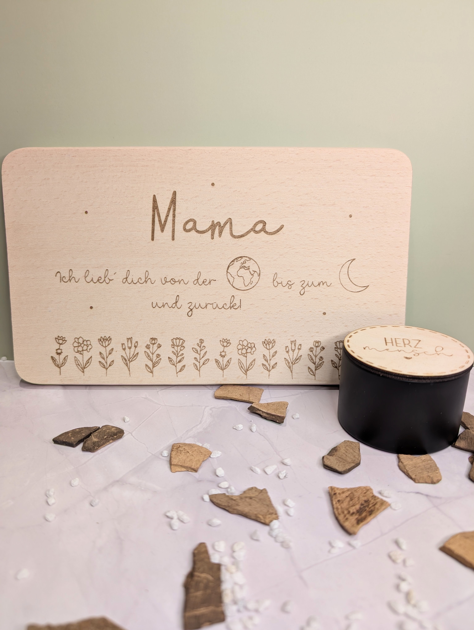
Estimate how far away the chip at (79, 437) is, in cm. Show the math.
Edge pixels: (53, 442), (99, 426)
Real size ≈ 2.5 cm
Size in the image = √((99 − 53)² + (442 − 426)²) = 49 px
Focal length ≈ 440 px
Depth = focal length × real size ÷ size in the image = 440 × 2.5 ÷ 49 = 22.4 cm
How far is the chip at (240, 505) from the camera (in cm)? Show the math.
Edge pixels: (209, 495), (278, 518)
Real size ≈ 3.0 cm
Size in the image = √((278 − 209)² + (518 − 495)²) = 73 px
Depth = focal length × real size ÷ size in the image = 440 × 3.0 ÷ 73 = 18.1 cm
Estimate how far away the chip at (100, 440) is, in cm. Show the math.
Edge pixels: (82, 450), (122, 429)
Real size ≈ 2.3 cm
Size in the image = √((122 − 82)² + (450 − 429)²) = 45 px
Depth = focal length × real size ÷ size in the image = 440 × 2.3 ÷ 45 = 22.5 cm
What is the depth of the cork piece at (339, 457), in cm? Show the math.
Edge pixels: (322, 457), (360, 457)
Real size ≈ 1.9 cm
Size in the image = 360 − 322 = 38 px
Depth = focal length × real size ÷ size in the image = 440 × 1.9 ÷ 38 = 22.0 cm
